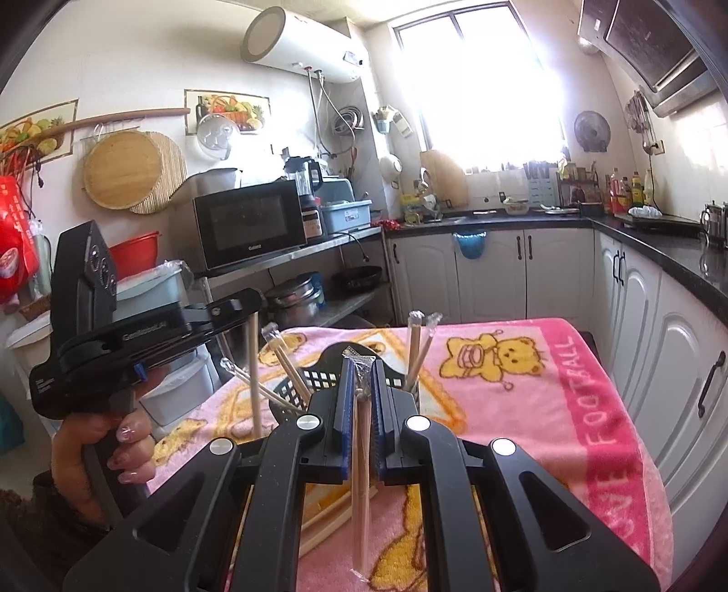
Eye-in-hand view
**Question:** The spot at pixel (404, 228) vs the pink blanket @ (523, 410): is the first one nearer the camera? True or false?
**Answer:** false

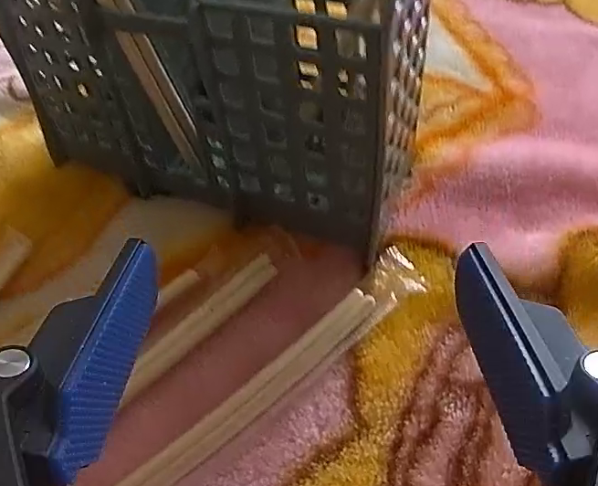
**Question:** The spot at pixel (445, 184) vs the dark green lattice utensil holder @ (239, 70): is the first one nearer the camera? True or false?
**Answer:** false

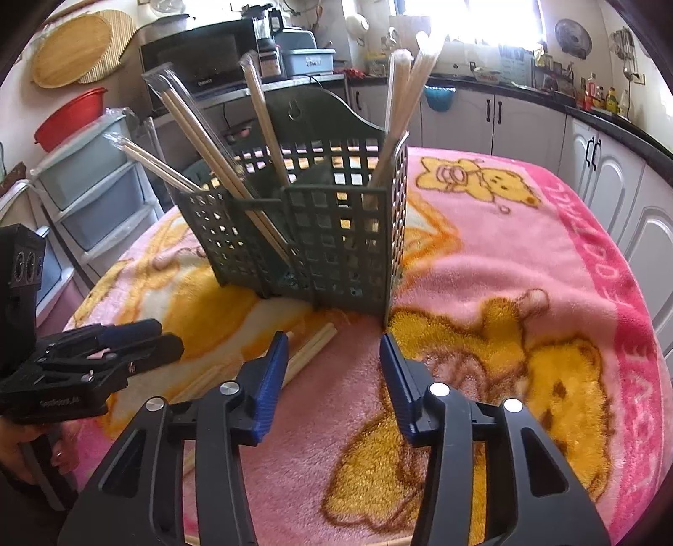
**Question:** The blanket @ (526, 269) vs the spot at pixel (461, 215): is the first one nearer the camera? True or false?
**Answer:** true

